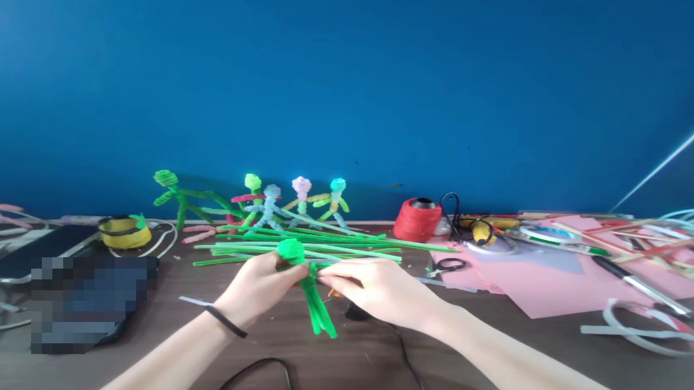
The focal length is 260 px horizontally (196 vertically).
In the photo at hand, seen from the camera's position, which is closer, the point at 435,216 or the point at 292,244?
the point at 292,244

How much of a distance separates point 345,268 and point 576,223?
53.1 centimetres

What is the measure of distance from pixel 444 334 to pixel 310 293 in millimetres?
136

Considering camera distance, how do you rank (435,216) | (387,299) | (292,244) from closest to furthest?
(387,299)
(292,244)
(435,216)

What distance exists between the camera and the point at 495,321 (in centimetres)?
30.7

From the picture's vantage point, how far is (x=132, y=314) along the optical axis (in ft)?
0.868

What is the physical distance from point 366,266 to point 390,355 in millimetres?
146

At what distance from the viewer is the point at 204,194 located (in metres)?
0.444

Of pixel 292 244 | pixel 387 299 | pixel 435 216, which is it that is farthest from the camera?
pixel 435 216

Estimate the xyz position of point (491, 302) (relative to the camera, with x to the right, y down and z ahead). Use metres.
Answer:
(0.194, 0.190, 0.332)

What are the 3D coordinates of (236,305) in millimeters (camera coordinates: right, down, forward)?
(-90, 119, 190)

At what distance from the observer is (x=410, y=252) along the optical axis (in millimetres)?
430

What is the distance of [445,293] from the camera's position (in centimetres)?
34.5

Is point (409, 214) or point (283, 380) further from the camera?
point (409, 214)

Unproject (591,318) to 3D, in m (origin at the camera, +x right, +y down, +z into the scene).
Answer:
(0.314, 0.210, 0.321)

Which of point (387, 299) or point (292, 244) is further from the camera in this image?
point (292, 244)

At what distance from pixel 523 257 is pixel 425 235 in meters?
0.163

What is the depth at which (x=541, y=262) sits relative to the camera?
0.425 m

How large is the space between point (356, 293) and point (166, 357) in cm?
15.4

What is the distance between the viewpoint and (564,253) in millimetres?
455

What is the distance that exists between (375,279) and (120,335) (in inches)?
11.64

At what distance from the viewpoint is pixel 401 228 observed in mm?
459

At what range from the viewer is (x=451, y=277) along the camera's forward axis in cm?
37.4
